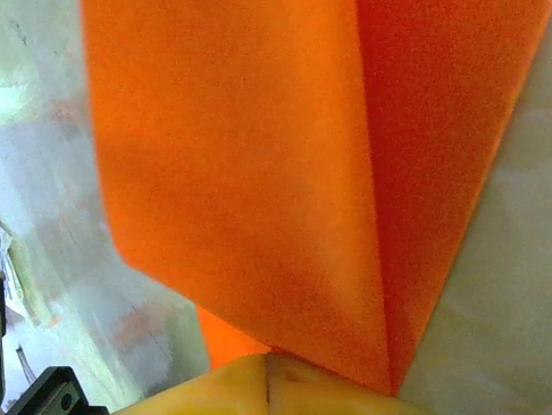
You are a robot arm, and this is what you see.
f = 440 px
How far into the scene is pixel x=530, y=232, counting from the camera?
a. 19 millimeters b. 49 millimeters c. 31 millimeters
b. 49 millimeters
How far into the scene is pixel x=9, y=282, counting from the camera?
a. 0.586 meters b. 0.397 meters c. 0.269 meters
b. 0.397 meters
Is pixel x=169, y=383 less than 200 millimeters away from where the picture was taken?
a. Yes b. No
a. Yes
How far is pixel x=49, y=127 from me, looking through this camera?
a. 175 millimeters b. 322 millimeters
a. 175 millimeters
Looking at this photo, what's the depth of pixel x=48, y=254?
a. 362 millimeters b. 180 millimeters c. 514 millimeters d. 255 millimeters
d. 255 millimeters
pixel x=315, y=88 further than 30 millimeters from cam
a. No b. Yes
b. Yes
